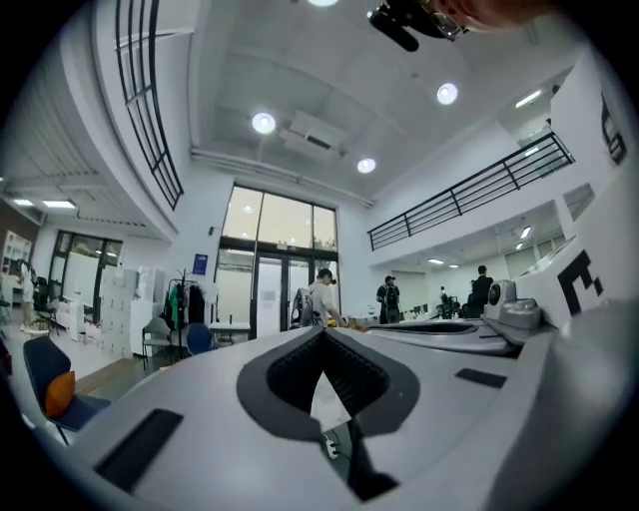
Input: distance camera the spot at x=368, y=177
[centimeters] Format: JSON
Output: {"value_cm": 509.7}
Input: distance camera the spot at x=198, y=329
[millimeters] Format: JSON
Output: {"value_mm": 1822}
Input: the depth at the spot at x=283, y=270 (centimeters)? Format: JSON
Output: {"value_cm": 406.8}
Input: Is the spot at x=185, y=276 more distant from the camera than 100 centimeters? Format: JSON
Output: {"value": true}
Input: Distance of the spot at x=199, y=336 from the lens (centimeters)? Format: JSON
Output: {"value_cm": 176.0}
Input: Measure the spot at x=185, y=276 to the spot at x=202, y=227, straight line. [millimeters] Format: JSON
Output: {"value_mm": 1200}
